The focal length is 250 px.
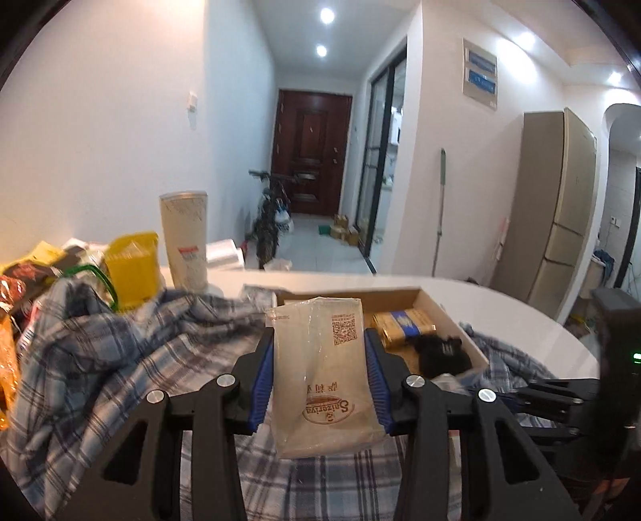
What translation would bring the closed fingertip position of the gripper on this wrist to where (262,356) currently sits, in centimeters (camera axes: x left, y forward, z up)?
(2.3, -3.6, 0.0)

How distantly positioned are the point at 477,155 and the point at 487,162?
107mm

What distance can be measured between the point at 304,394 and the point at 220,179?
185.9cm

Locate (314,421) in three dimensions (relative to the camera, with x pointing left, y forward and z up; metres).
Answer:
(0.002, 0.092, -0.065)

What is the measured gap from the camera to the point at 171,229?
1.083 feet

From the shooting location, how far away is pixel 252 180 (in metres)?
2.73

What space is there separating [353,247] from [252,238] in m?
1.22

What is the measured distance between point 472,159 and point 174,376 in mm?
1842

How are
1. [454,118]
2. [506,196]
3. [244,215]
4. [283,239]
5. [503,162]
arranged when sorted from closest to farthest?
[454,118] < [503,162] < [506,196] < [244,215] < [283,239]

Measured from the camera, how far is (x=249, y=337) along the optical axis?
1.024ft

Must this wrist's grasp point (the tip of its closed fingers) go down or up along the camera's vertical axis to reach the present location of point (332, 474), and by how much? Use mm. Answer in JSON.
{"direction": "down", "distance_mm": 141}

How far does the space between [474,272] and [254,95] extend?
266.5cm

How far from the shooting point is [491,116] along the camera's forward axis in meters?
1.17

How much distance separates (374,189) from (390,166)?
31.0cm

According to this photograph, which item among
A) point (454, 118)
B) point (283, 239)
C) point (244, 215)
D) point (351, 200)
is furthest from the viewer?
point (351, 200)

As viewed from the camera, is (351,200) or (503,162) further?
(351,200)

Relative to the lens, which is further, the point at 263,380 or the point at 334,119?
the point at 334,119

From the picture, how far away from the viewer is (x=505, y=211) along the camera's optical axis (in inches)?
58.21

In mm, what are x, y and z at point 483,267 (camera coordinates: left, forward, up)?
(-1309, 1662, 25)

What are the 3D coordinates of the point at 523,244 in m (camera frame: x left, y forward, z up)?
(-1.499, 1.357, 0.195)

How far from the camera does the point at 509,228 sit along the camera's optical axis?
150.3 centimetres

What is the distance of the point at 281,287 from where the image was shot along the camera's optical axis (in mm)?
450

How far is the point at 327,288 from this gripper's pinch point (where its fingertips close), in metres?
0.34

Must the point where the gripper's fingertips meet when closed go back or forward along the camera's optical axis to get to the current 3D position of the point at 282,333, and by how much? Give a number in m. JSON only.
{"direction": "back", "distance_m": 0.018}

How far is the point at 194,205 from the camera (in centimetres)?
33.3

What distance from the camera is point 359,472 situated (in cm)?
16.0

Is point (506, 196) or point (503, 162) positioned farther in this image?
point (506, 196)
